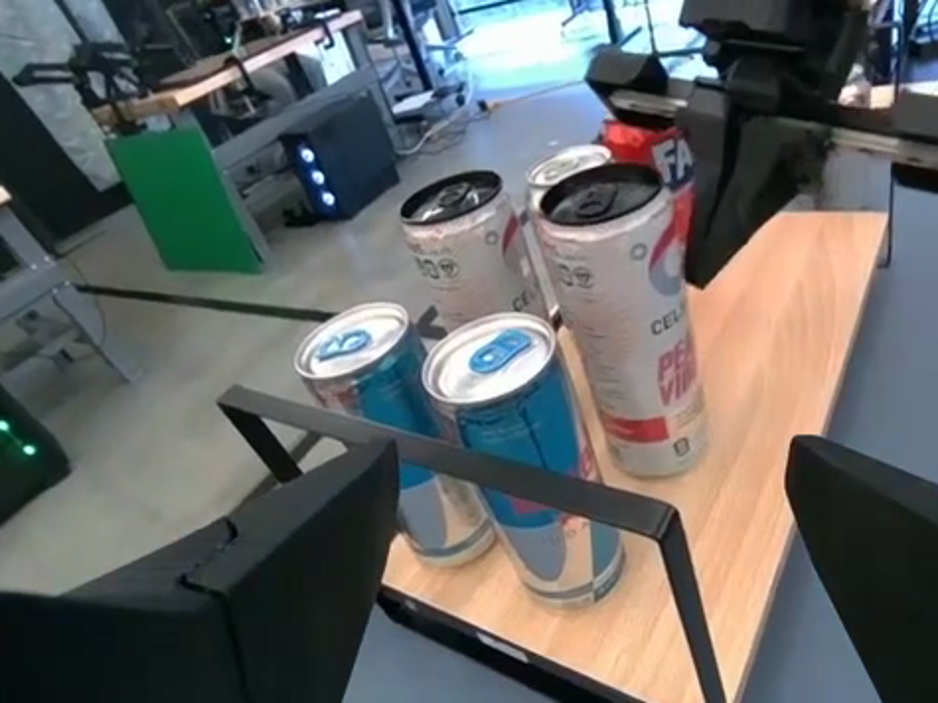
Q1. If you flipped this picture across its horizontal axis, on which side of the slim blue-and-silver can at (358, 358) would the silver-and-red cola can at (613, 241) be: right or left?
A1. Right.

Q2. If a robot asked for the rightmost of the slim blue-and-silver can at (358, 358) and the silver-and-red cola can at (613, 241) picked the slim blue-and-silver can at (358, 358), did it make a mistake?
A2. Yes.

